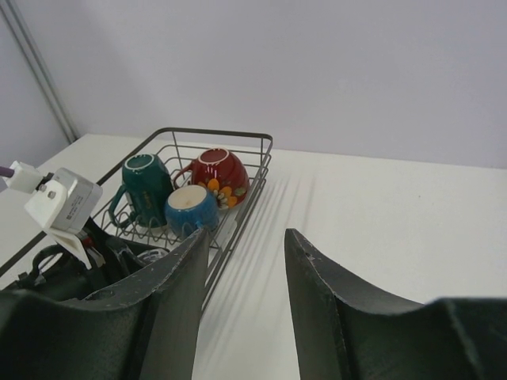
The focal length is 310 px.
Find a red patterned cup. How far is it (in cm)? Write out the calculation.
Pixel: (217, 169)
Endpoints: (190, 163), (248, 190)
Size in the image = √((248 − 190)² + (190 − 163)²) = 64 px
Real size ≈ 11.3 cm
Distance = focal length × real size / size in the image = 310 × 11.3 / 64 = 54.7 cm
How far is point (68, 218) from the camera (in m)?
0.227
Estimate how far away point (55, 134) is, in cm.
88.7
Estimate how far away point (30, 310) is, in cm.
3.4
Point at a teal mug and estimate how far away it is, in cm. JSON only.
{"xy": [146, 188], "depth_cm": 48.7}
